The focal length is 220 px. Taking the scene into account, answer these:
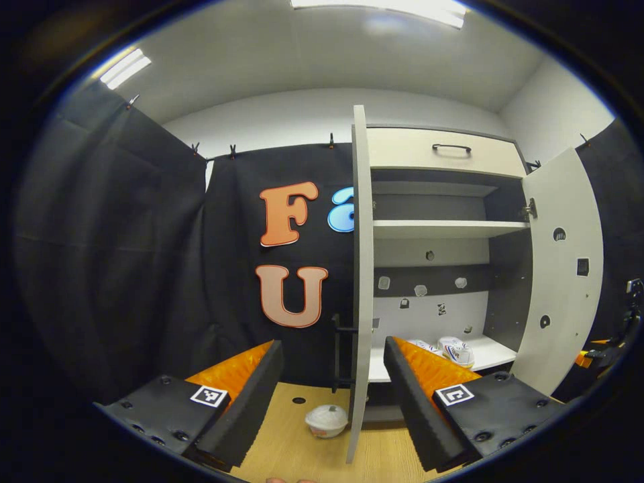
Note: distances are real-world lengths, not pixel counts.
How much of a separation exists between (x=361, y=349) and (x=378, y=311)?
51.9 cm

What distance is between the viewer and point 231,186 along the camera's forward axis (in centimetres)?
104.0

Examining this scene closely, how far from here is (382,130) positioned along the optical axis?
53.0 cm

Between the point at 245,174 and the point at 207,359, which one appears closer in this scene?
the point at 207,359

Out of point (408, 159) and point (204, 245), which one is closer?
point (408, 159)

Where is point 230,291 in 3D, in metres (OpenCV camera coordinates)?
(-0.454, 0.277, 0.965)

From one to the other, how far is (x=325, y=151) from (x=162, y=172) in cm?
83.2

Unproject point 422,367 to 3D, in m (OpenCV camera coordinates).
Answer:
(0.054, 0.079, 0.089)

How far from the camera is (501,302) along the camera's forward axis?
53.1cm

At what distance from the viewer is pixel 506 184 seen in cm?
50.9

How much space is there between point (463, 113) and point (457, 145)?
1.769 meters

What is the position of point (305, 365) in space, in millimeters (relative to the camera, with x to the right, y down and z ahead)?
(-89, 682, 877)

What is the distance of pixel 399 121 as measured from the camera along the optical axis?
1.421 m

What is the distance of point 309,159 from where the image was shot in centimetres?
103.9

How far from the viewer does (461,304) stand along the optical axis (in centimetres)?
62.2

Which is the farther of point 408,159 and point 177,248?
point 177,248

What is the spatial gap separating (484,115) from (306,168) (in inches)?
83.36

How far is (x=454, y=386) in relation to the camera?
5.8cm

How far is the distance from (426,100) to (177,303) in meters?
2.549

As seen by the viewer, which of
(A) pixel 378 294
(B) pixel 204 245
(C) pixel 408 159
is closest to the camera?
(C) pixel 408 159

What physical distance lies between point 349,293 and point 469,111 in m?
2.290

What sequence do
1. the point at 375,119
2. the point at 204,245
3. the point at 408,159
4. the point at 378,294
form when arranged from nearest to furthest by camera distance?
the point at 408,159 < the point at 378,294 < the point at 204,245 < the point at 375,119

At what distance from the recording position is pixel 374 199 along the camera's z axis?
0.757 meters
